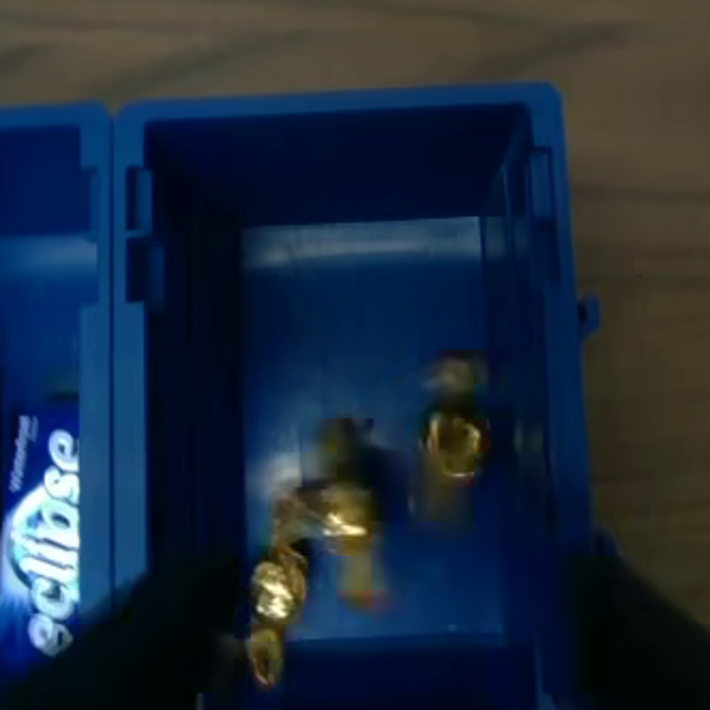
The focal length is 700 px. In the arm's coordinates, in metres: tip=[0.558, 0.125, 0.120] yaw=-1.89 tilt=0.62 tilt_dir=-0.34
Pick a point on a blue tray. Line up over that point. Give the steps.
Blue tray: at (556, 324)
Where the gripper would land: (399, 476)
Error right in the picture ~ 0.031 m
Error up in the picture ~ 0.039 m
Picture right, in the arm's axes = (cos(yaw), sin(yaw)) = (cos(-1.89), sin(-1.89)) = (-0.314, -0.949)
Picture up, in the arm's axes = (-sin(yaw), cos(yaw)) = (0.949, -0.314)
Move = error right * picture right + error up * picture up = 0.031 * (-0.314, -0.949) + 0.039 * (0.949, -0.314) = (0.027, -0.042) m
Goal = tip + move = (0.558, 0.125) + (0.027, -0.042) = (0.585, 0.083) m
Length of the move = sqrt(0.027**2 + (-0.042)**2) = 0.050 m
Lined up already (within 0.02 m)? 0.050 >= 0.02, so no
